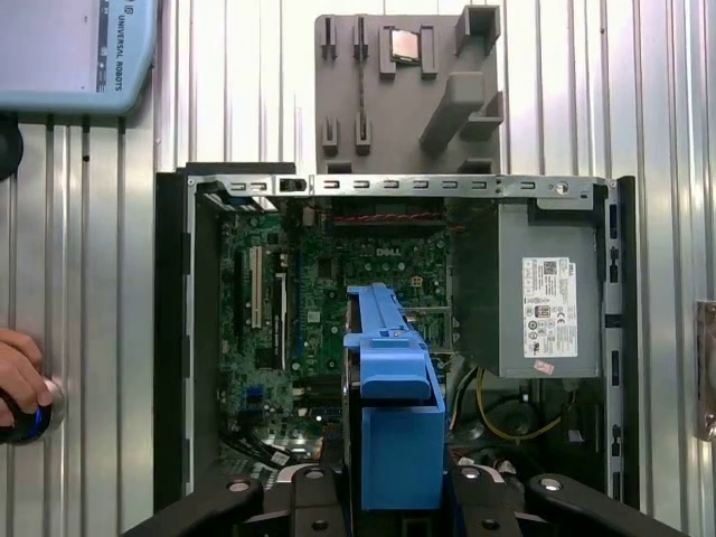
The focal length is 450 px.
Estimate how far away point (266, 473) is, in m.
0.436
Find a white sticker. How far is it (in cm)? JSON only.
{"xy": [548, 276], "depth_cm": 34.5}
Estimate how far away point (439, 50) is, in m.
0.504
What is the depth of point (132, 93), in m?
0.467
